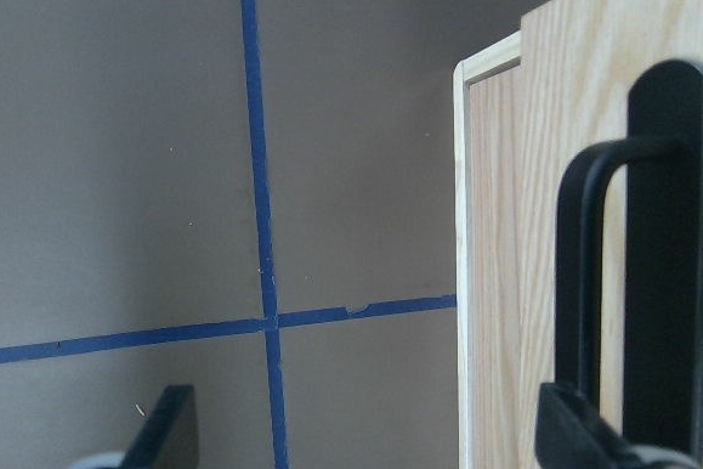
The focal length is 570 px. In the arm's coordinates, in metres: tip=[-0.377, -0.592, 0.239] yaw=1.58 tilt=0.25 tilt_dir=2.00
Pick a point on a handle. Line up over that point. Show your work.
Handle: at (665, 241)
Spot straight below the gripper: (271, 288)
Error right in the image ≈ 0.097 m
Error up in the image ≈ 0.041 m
Image right, in the arm's axes = (cos(yaw), sin(yaw)) = (cos(1.58), sin(1.58)) = (-0.009, 1.000)
Image up, in the arm's axes = (-sin(yaw), cos(yaw)) = (-1.000, -0.009)
Move = error right × image right + error up × image up = 0.097 × (-0.009, 1.000) + 0.041 × (-1.000, -0.009) = (-0.042, 0.097) m
Goal = tip + move = (-0.377, -0.592) + (-0.042, 0.097) = (-0.419, -0.495) m
Distance to move = √((-0.042)² + 0.097²) = 0.106 m
Lined up already (within 0.02 m)? 0.106 ≥ 0.02, so no
